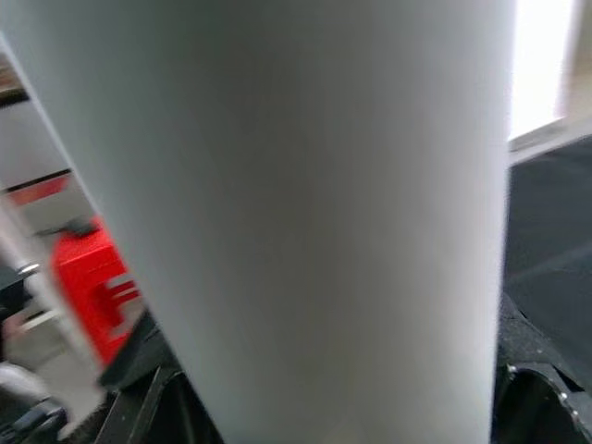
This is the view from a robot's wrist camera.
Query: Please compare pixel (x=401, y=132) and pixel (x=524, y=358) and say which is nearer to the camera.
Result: Pixel (x=401, y=132).
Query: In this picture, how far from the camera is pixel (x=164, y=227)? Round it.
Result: I'd say 2 inches.
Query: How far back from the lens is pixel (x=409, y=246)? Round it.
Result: The depth is 2 inches.
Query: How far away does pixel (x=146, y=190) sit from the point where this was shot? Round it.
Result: Approximately 2 inches.
